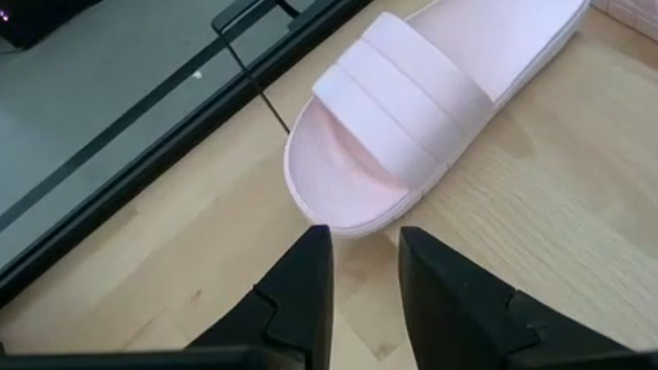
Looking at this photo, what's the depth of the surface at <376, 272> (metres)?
Approximately 0.358 metres.
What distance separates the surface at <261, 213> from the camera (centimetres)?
Estimated at 40.7 centimetres.
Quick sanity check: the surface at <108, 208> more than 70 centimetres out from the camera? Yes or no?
no
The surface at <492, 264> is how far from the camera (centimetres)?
Roughly 29.5 centimetres from the viewpoint.
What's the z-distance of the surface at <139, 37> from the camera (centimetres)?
203.2 centimetres, roughly.
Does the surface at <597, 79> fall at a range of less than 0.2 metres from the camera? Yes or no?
no
